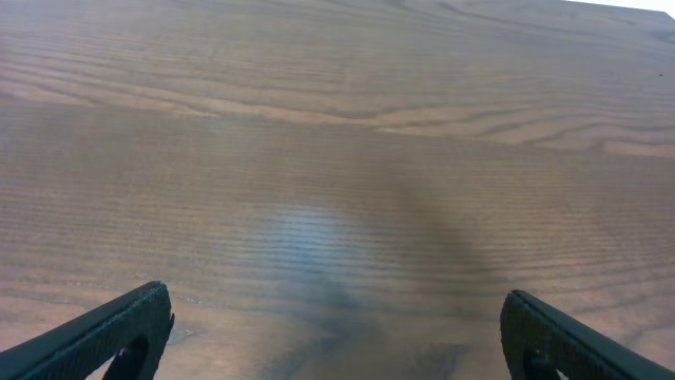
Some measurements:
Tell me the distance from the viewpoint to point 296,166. 27 centimetres.
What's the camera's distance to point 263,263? 22 centimetres.
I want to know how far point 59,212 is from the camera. 23 centimetres.
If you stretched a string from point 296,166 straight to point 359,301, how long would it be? 12 centimetres.
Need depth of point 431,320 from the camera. 21 centimetres.
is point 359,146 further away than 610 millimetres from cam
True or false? False.
